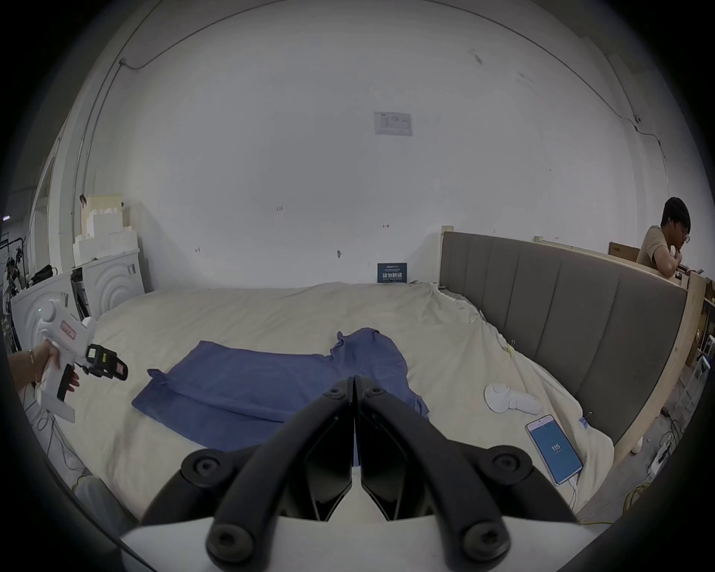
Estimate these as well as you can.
Which is the closer of the two, point (321,155) or point (179,368)?
(a) point (321,155)
(b) point (179,368)
(b) point (179,368)

Relative to the camera, is point (246,318) farther off than point (404,249)?
(a) Yes
(b) No
(b) No

Can you tell how far point (418,135) is from the camera?
(a) 2061 mm
(b) 1010 mm
(b) 1010 mm

Distance of point (466,187) from camera < 630 mm?
(a) Yes
(b) No
(b) No

Are the camera and point (458,167) separated by more than 600 mm?
(a) No
(b) Yes
(b) Yes

What is the true 3D distance from point (321,155) to point (246,318)?
(a) 3033 mm
(b) 942 mm
(c) 1690 mm
(b) 942 mm

